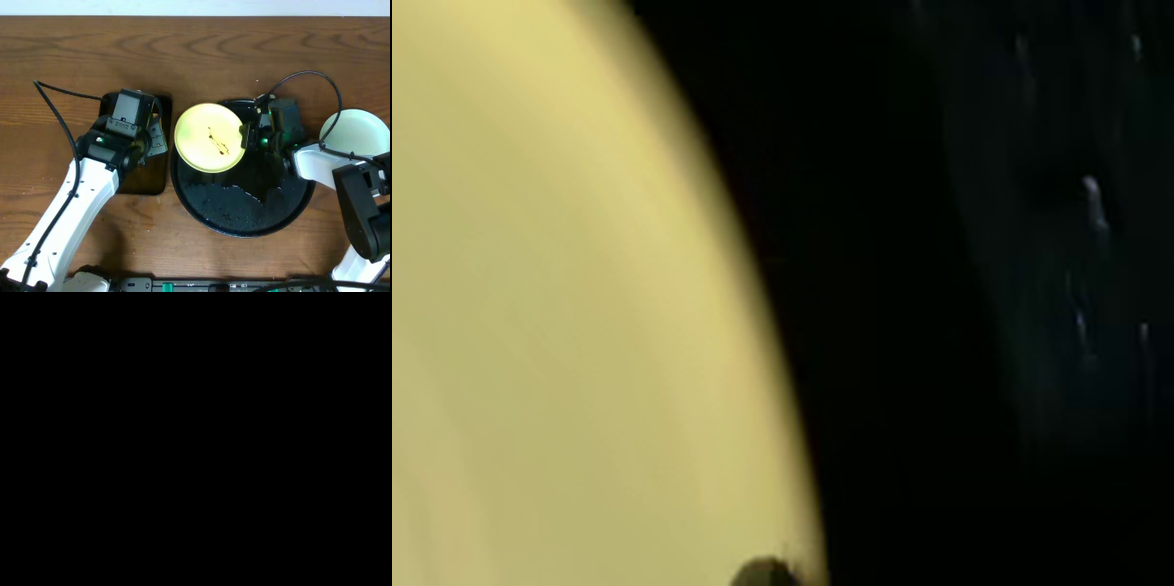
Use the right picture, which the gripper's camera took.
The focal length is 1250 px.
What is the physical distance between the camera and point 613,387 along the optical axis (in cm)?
10.1

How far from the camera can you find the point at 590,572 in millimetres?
104

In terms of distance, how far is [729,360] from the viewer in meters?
0.096

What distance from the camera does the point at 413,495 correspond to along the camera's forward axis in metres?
0.109

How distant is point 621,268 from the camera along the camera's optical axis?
0.326ft

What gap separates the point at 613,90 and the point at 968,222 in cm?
3.0

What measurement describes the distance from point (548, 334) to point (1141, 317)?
0.047 meters

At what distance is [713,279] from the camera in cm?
9.6

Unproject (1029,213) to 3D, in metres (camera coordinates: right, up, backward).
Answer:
(0.020, 0.006, -0.100)

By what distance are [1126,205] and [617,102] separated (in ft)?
0.133

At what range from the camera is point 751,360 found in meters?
0.095

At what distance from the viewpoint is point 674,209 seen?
0.317ft

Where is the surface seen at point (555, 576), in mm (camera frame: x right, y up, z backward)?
(-19, -23, -105)

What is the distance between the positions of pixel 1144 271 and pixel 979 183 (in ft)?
0.050

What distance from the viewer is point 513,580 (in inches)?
4.22

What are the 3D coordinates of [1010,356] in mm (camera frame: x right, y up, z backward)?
(18, -5, -99)
